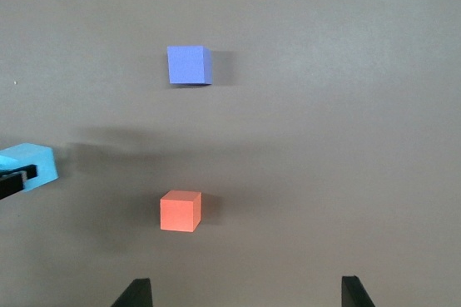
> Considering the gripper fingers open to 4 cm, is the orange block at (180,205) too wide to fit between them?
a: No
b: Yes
b: Yes
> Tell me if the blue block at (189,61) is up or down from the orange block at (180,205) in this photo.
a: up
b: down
a: up
